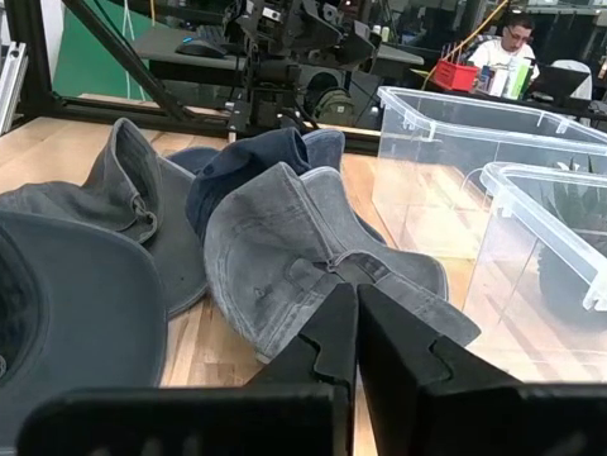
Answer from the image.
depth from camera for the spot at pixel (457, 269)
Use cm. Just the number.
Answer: 44.1
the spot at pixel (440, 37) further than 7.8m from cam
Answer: no
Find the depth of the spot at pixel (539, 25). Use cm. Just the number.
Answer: 368.3
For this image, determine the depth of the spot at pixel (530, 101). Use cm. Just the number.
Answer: 240.7
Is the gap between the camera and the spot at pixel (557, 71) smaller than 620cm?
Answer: yes
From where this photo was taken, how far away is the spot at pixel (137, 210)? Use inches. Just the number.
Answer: 14.5
